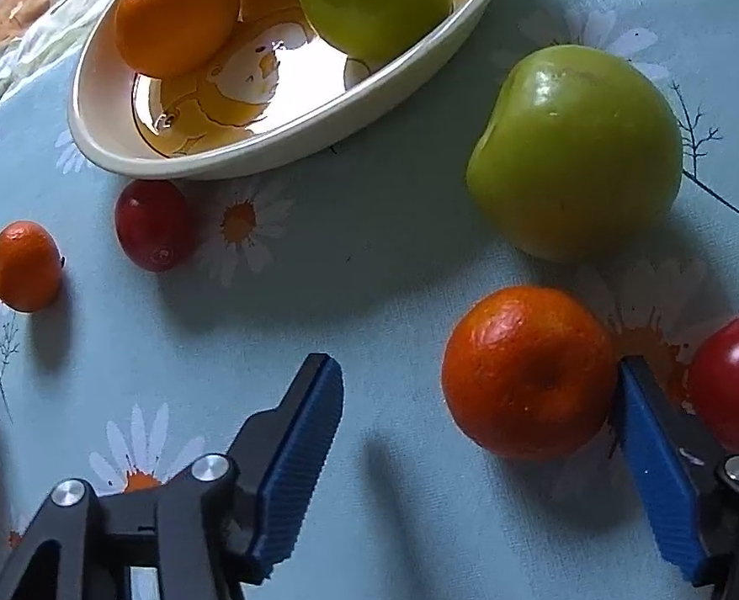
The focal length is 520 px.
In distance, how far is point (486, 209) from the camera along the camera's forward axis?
0.118 m

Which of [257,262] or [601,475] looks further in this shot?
[257,262]

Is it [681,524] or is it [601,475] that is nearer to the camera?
[681,524]

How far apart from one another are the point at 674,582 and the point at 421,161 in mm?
142

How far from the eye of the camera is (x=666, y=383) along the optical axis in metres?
0.114

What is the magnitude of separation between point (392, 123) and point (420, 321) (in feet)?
0.227

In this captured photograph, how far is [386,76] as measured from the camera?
0.418ft

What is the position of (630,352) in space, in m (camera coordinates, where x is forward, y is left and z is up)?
(0.119, -0.066, -0.015)

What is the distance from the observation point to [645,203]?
97 mm

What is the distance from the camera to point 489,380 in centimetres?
10.0

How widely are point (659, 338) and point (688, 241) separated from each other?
0.030m

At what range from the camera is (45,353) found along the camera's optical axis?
188 mm

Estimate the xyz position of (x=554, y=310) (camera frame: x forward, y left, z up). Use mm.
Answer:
(101, -37, -3)

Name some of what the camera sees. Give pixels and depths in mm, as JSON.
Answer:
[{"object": "mandarin", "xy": [528, 372], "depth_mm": 97}]

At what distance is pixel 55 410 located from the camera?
0.579 feet

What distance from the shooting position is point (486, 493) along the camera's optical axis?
0.121 meters

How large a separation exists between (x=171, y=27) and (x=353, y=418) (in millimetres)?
157

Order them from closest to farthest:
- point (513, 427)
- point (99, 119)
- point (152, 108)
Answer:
point (513, 427)
point (99, 119)
point (152, 108)
